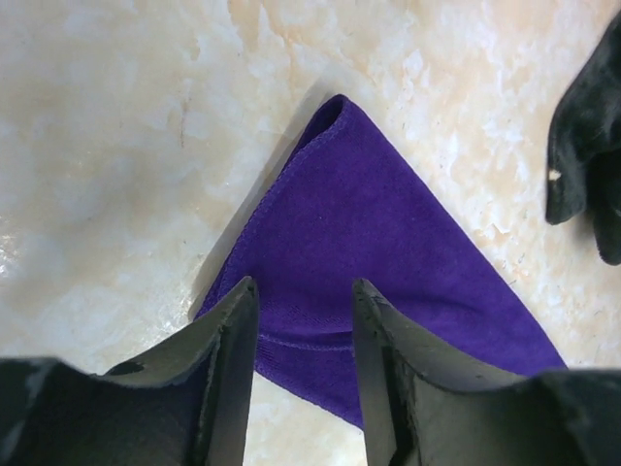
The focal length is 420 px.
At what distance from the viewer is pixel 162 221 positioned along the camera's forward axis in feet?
0.617

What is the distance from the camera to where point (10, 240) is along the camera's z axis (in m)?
0.157

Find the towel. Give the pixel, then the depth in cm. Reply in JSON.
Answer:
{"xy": [371, 223], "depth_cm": 25.1}

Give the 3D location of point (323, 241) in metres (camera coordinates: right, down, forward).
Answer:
(0.007, 0.005, 0.234)

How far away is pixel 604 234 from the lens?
372 mm

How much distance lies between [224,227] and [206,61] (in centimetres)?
7.7

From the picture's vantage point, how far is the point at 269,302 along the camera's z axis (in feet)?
0.718

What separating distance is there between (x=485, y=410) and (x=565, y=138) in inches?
14.75

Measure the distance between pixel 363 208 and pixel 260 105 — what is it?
8.4 cm

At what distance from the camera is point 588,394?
32 mm

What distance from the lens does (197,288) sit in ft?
0.665

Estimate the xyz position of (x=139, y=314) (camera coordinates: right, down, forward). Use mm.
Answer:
(-78, 37, 189)

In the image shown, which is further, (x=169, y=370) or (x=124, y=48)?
(x=124, y=48)

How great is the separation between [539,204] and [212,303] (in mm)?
295

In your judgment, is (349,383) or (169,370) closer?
(169,370)

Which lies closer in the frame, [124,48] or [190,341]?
[190,341]

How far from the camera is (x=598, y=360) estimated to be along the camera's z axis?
1.605ft

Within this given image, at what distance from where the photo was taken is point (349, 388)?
0.266 m
